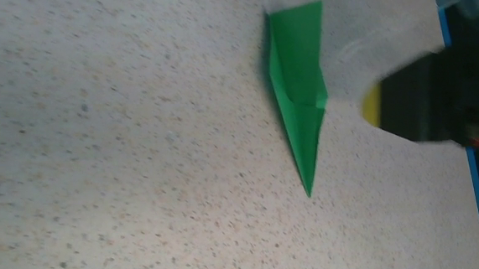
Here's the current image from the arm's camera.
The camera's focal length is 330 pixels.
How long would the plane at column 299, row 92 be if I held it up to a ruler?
Best guess, 18.2 cm.
